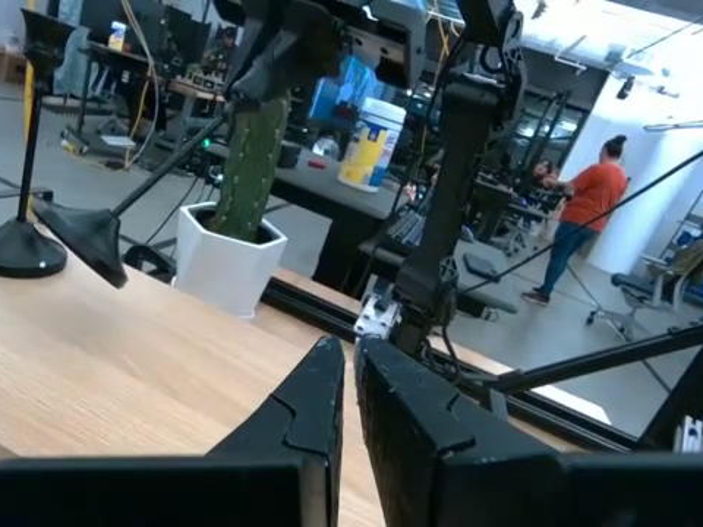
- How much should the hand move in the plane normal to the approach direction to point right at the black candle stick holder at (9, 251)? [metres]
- 0.214m to the left and 0.045m down
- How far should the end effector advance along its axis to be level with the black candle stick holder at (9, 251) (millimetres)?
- roughly 215mm
